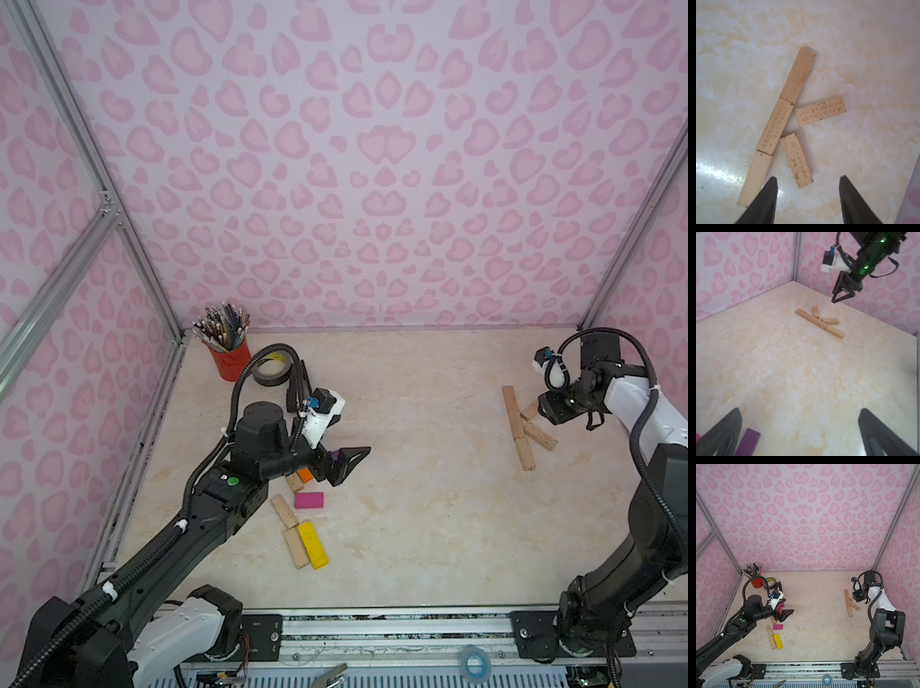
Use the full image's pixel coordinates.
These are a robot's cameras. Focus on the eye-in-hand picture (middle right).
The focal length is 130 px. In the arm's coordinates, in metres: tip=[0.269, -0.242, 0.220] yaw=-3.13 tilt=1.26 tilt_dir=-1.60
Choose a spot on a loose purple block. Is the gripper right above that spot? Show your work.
Loose purple block: at (748, 442)
Spot straight below the gripper: (786, 453)
Error right in the picture ≈ -0.074 m
Error up in the picture ≈ 0.013 m
Picture right, in the arm's axes = (cos(yaw), sin(yaw)) = (cos(-3.13), sin(-3.13)) = (-1.000, -0.012)
Picture up, in the arm's axes = (-sin(yaw), cos(yaw)) = (0.012, -1.000)
Move = error right · picture right + error up · picture up = -0.074 · (-1.000, -0.012) + 0.013 · (0.012, -1.000) = (0.074, -0.012) m
New position = tip + move = (0.269, -0.242) + (0.074, -0.012) = (0.343, -0.254) m
Distance to move = √(0.074² + (-0.012)²) = 0.075 m
Lined up (within 0.02 m)? 0.075 ≥ 0.02, so no
